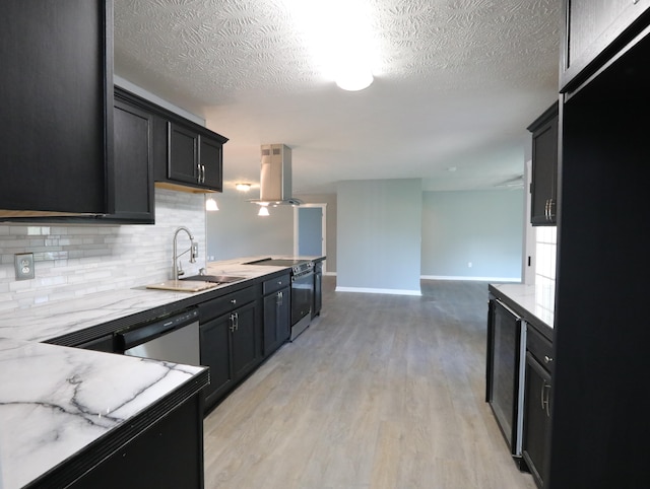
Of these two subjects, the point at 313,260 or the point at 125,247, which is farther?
the point at 313,260

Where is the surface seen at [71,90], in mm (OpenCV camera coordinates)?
(-502, -305, 656)

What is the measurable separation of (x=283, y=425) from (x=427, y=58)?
2.52 metres

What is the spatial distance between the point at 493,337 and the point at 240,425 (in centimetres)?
183

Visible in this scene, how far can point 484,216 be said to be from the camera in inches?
326

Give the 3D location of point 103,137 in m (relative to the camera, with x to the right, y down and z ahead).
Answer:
(-0.48, -0.23, 0.71)

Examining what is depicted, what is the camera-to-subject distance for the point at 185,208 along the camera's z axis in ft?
9.99

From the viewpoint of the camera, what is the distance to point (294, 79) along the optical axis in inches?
91.2

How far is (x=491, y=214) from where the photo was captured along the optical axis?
825cm

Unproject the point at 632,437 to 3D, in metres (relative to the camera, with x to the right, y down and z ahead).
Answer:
(0.96, 0.60, 1.03)

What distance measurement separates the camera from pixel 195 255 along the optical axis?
2744 millimetres

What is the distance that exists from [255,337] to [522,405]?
2.06 meters

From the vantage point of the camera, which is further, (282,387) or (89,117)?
(282,387)

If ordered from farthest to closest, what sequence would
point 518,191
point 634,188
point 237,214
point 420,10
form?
point 237,214
point 518,191
point 420,10
point 634,188

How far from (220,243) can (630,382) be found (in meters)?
10.1

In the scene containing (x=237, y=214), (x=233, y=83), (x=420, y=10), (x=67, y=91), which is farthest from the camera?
(x=237, y=214)

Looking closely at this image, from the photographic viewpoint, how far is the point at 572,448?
3.42ft

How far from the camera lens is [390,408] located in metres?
2.43

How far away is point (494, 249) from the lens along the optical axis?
27.2ft

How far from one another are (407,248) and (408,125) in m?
3.59

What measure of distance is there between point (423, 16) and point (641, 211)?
4.22ft

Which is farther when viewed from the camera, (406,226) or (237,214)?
(237,214)

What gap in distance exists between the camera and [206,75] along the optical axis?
2262 millimetres
